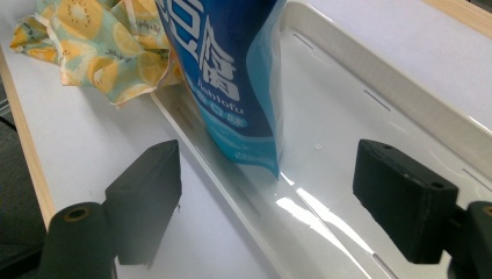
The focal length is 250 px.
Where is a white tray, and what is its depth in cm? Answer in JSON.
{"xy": [353, 101], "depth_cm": 27.4}
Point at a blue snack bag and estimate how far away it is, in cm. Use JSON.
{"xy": [223, 33], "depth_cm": 11.9}
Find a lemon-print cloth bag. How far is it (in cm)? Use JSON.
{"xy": [101, 37], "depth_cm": 23.6}
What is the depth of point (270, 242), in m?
0.22
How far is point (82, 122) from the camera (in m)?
0.30
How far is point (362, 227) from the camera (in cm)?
21.9
